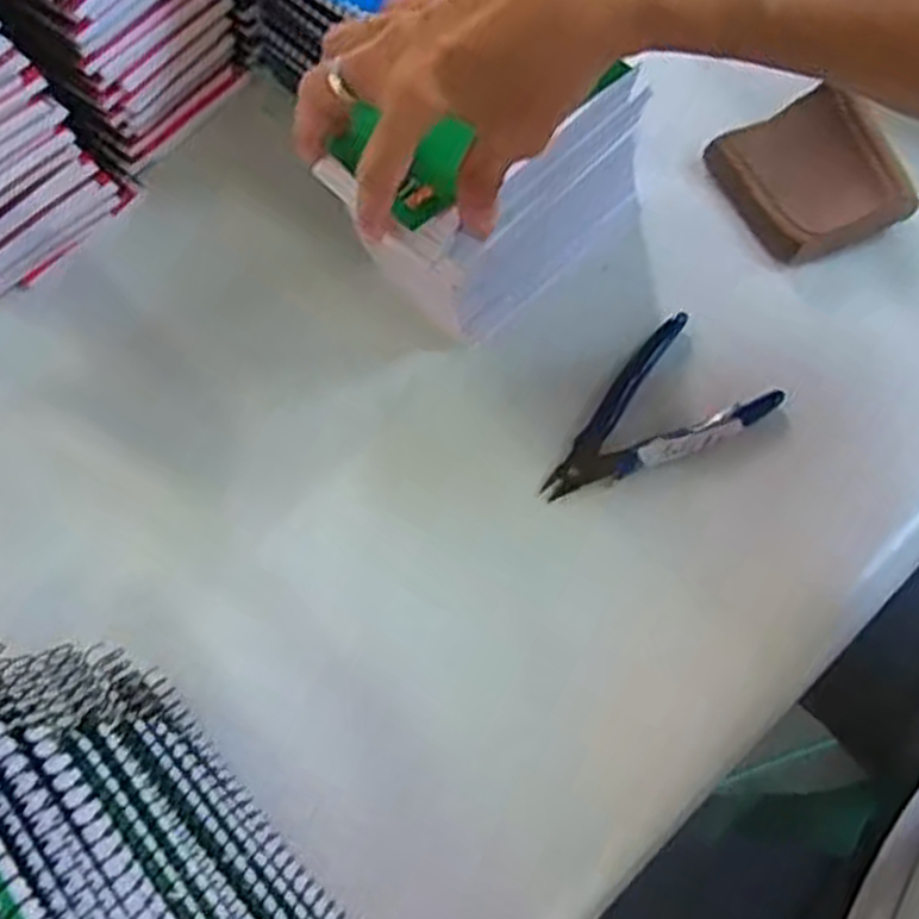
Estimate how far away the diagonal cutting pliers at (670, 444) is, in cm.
44.8
